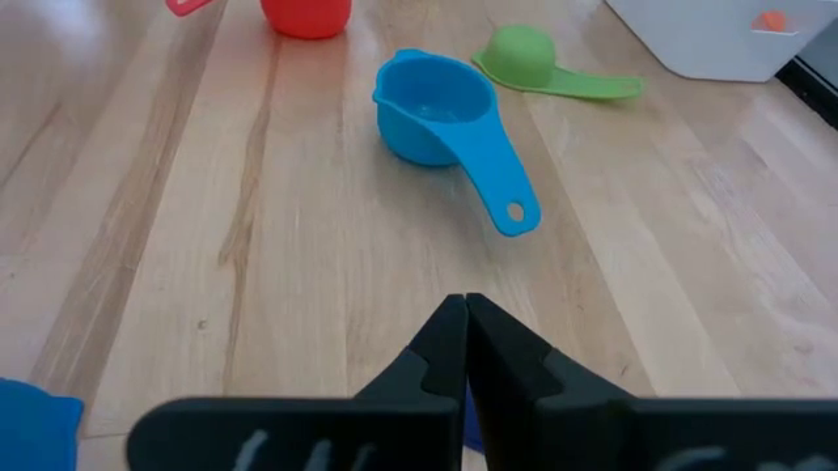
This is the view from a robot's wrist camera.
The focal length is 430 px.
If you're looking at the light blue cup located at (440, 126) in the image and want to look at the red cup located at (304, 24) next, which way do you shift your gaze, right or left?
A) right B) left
B)
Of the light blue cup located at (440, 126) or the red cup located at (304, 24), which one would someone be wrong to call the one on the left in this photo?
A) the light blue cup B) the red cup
A)
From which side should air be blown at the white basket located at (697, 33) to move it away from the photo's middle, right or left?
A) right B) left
B)
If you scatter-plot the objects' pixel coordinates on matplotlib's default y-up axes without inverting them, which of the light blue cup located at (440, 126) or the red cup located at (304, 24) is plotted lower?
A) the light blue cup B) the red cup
B)
